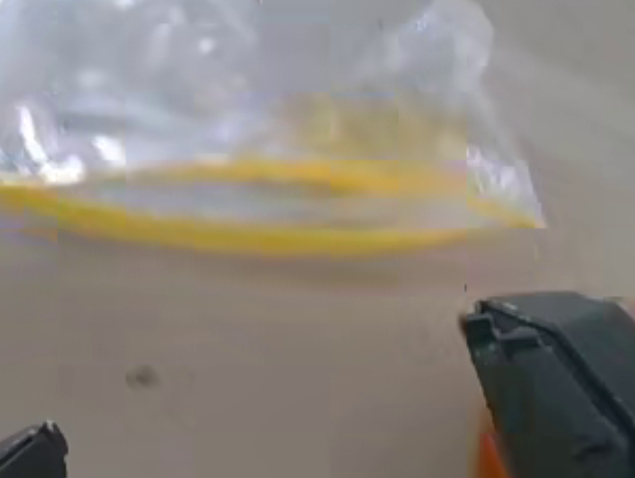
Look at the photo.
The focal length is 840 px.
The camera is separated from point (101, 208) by 27.6 centimeters.
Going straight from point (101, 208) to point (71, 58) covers 9.0 centimeters.
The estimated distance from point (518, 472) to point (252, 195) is 21.5 centimeters.
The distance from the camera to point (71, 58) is 33.5 centimeters.
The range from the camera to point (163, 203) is 28.1 centimeters.
